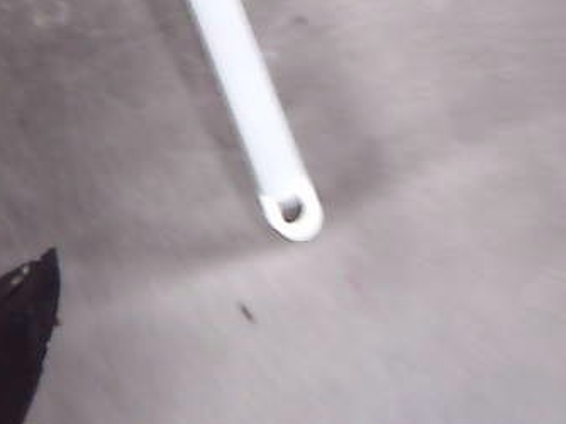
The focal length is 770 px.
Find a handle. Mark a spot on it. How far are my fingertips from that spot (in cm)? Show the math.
Where the fingertips would meet: at (320, 277), depth ~ 13.3 cm
Handle: at (283, 187), depth ~ 29.4 cm
Ahead = object depth - fingertip depth = 29.4 - 13.3 = 16.1 cm
Right of the fingertips ~ -1.4 cm
Down from the fingertips ~ -0.2 cm
Straight-line distance = sqrt(ahead**2 + right**2 + down**2) = sqrt(16.1**2 + (-1.4)**2 + (-0.2)**2) = 16.2 cm
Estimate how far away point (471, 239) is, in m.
0.306
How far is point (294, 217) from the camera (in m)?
0.295
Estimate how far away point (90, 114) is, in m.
0.290
